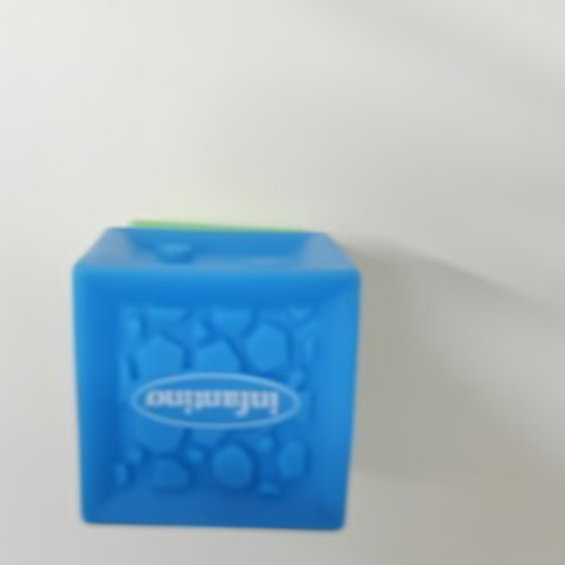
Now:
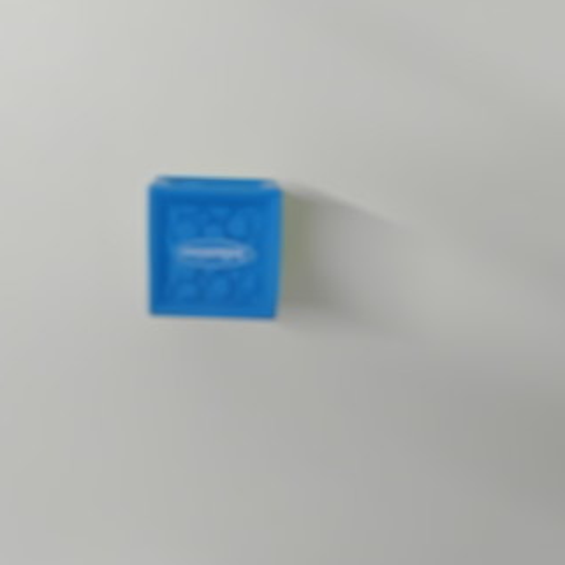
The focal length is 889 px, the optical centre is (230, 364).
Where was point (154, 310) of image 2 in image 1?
[95, 517]
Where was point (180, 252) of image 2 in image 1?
[146, 398]
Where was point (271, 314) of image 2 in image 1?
[340, 519]
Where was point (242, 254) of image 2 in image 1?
[276, 401]
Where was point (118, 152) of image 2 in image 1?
[51, 177]
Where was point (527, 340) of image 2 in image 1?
out of view
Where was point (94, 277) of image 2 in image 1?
[16, 386]
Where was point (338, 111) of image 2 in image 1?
[434, 103]
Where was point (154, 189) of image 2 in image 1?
[87, 271]
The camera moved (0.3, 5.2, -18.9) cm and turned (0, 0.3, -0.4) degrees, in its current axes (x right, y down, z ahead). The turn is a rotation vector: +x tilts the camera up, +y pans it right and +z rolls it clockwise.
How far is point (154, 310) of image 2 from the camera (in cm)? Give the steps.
In image 1: (95, 517)
Lens distortion: small
Without the rotation = (95, 517) rotated by (0, -0.3, 0.4) degrees = (89, 516)
Parallax in y = 516 − 310 = 206 px
Pixels from centre = 516 − 364 = 152 px
Depth = (focal length × move down − pixels from centre × move ahead) ÷ parallax = (889 × 5.2 − 152 × (-18.9)) ÷ 206 = (4622.8 − (-2872.8)) ÷ 206 = 7495.6 ÷ 206 = 36.4 cm
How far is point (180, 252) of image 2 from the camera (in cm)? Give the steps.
In image 1: (146, 398)
Lens distortion: small
Without the rotation = (146, 398) rotated by (0, -0.3, 0.4) degrees = (141, 397)
Parallax in y = 397 − 252 = 145 px
Pixels from centre = 397 − 364 = 33 px
Depth = (focal length × move down − pixels from centre × move ahead) ÷ parallax = (889 × 5.2 − 33 × (-18.9)) ÷ 145 = (4622.8 − (-623.7)) ÷ 145 = 5246.5 ÷ 145 = 36.2 cm
